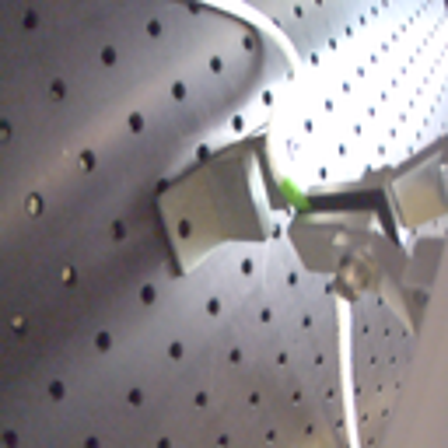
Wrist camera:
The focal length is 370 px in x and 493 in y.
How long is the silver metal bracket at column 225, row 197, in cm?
4.4cm.
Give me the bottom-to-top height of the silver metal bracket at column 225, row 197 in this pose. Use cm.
2.9cm.
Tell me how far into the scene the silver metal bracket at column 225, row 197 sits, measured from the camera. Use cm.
16.2cm.
